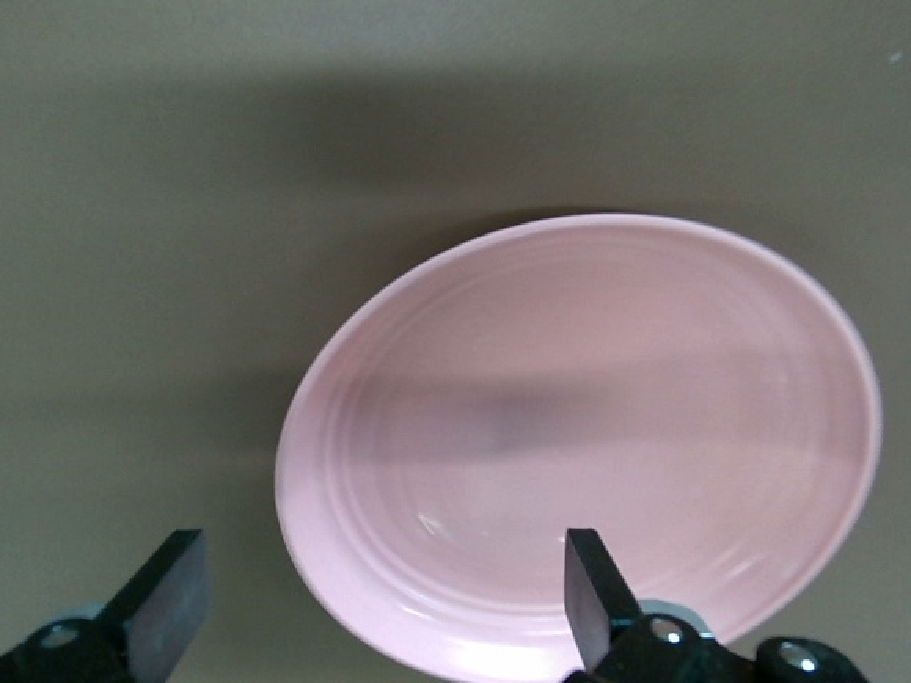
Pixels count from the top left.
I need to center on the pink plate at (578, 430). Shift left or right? right
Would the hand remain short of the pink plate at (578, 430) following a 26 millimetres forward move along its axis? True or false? True.
